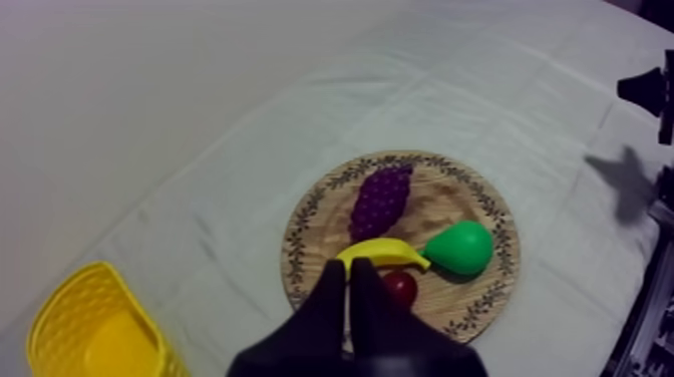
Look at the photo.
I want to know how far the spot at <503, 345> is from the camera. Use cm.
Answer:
41.8 centimeters
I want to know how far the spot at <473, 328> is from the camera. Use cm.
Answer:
42.9 centimeters
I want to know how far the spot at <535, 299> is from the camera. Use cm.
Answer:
44.4 centimeters
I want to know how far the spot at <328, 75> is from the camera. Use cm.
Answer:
78.6 centimeters
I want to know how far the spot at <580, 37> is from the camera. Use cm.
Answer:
78.2 centimeters
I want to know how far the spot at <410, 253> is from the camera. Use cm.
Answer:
49.1 centimeters
